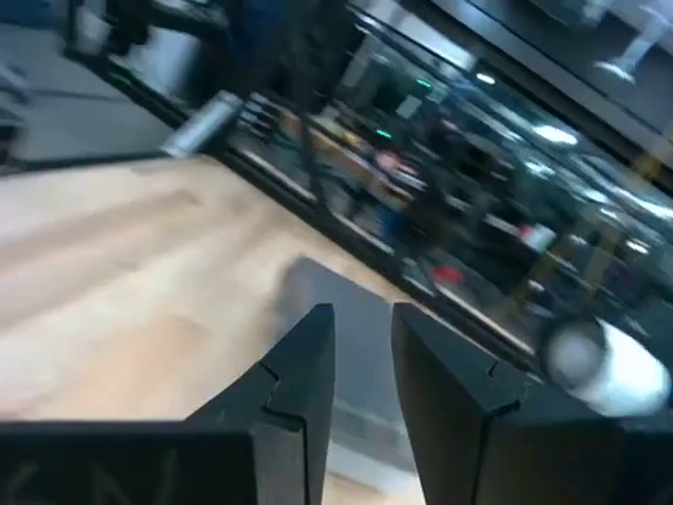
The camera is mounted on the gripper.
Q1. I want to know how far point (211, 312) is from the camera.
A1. 40.8 centimetres

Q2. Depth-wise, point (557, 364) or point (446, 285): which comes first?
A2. point (557, 364)

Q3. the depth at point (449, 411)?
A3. 7.4 centimetres

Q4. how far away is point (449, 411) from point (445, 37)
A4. 439.5 centimetres

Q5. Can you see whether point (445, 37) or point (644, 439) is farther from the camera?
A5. point (445, 37)

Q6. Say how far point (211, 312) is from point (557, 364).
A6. 46.8 centimetres

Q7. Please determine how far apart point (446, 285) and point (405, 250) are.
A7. 10.8 centimetres

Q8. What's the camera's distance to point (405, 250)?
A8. 79.5 centimetres

